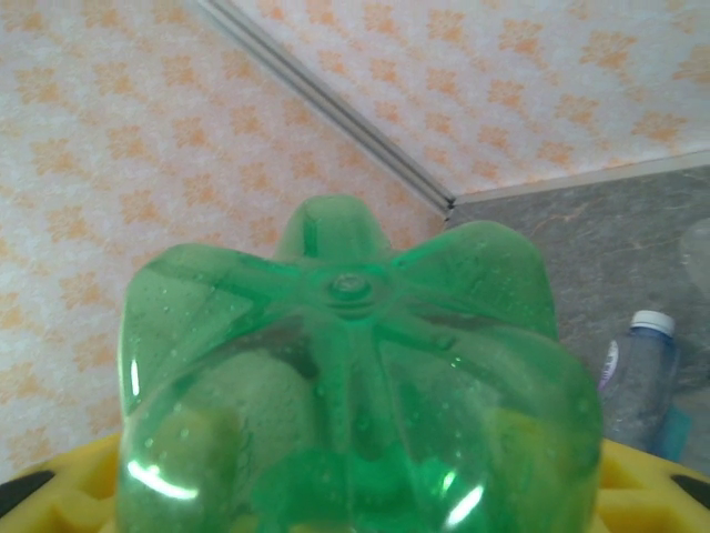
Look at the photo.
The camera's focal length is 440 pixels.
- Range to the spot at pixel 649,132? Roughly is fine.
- 0.53 m
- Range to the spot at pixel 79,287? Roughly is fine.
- 0.61 m
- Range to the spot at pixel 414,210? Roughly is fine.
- 0.89 m
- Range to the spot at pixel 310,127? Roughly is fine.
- 0.77 m
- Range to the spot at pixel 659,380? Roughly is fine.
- 0.37 m
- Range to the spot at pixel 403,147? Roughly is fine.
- 0.83 m
